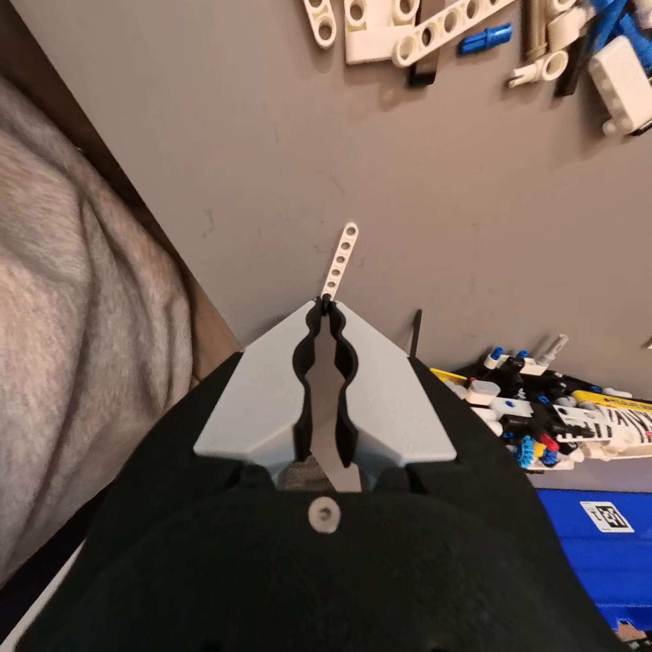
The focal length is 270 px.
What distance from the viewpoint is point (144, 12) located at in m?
0.09

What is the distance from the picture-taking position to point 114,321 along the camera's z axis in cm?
18.6

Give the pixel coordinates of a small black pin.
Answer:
[325,305]

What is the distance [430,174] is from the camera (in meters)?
0.12

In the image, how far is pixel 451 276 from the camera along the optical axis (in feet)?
0.51

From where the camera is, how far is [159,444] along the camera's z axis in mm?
66

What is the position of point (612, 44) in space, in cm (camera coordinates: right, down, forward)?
(9.9, -9.7, 9.4)

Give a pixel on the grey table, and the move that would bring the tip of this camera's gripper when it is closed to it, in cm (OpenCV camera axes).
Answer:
[247, 159], offset (-3.5, -5.9, -3.2)

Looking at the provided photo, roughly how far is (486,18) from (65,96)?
237 mm

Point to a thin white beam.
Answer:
(340, 261)

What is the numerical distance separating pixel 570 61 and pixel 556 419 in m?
0.16

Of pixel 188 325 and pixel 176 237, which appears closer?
pixel 176 237

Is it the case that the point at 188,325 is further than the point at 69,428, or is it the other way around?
the point at 188,325

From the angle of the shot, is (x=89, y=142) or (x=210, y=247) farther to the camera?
(x=89, y=142)

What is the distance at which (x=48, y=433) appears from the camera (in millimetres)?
150

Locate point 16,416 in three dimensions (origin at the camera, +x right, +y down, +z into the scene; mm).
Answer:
(-155, 45, 137)

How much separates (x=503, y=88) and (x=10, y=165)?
9.65 inches

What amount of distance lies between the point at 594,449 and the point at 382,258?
0.594 ft

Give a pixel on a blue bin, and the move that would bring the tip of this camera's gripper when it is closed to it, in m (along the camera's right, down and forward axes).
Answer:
(599, 557), offset (0.275, 0.247, 0.122)

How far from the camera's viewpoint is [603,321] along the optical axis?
176 mm

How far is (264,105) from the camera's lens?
0.11 m

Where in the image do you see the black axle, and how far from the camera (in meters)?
[417,331], 0.167 meters
